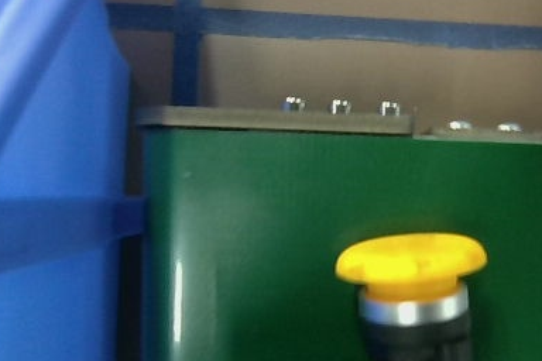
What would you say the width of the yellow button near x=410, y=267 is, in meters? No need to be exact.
About 0.02 m across.
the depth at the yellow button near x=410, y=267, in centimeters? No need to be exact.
Close to 18 cm.
